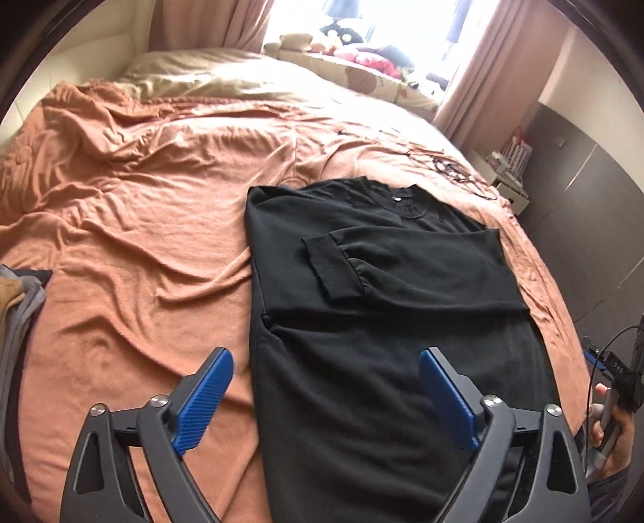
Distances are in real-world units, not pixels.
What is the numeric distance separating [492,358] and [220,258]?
422mm

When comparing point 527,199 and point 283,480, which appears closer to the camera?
point 283,480

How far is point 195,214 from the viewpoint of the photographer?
13.34 inches

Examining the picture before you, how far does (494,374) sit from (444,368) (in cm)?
30.4

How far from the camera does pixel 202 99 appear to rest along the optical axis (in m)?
0.542

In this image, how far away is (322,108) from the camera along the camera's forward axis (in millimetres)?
737

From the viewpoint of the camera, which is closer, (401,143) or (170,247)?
(170,247)

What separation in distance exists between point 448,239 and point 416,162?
0.326m

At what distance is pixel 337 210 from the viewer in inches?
15.46

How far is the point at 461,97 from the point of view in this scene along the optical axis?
1035 mm

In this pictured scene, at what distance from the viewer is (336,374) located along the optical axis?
0.241 metres

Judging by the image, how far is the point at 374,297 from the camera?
11.84 inches

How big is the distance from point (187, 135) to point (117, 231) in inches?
11.09

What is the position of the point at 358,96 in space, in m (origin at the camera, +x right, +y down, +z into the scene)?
(0.179, -0.946, 1.018)

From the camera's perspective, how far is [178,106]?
0.504 meters

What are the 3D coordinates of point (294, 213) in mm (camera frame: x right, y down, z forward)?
(-45, -102, 374)

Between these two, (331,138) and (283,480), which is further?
(331,138)

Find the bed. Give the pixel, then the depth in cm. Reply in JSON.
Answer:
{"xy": [141, 241], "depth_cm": 27.9}
